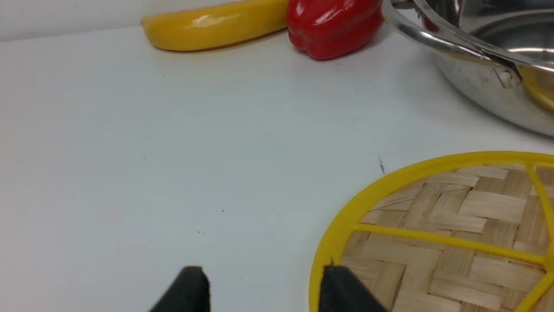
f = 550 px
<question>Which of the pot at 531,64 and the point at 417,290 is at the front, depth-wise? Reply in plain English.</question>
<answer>Of the pot at 531,64 and the point at 417,290, the lower depth value goes to the point at 417,290.</answer>
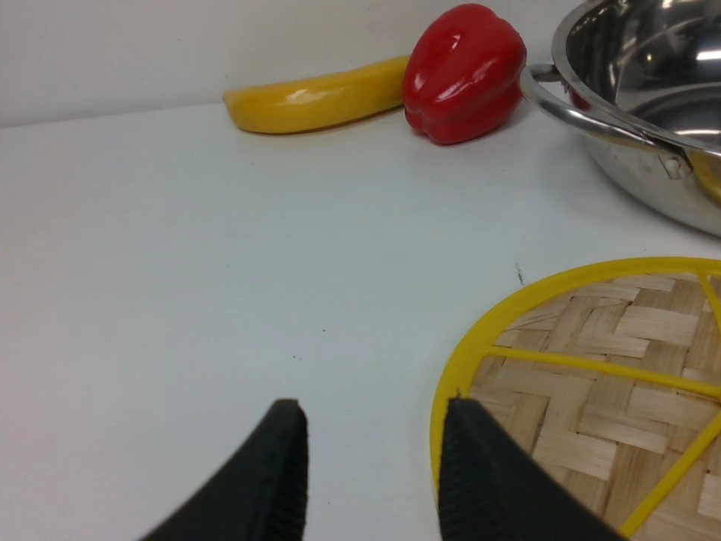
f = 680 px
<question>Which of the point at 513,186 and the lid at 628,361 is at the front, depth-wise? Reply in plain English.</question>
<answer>Of the point at 513,186 and the lid at 628,361, the lower depth value goes to the lid at 628,361.</answer>
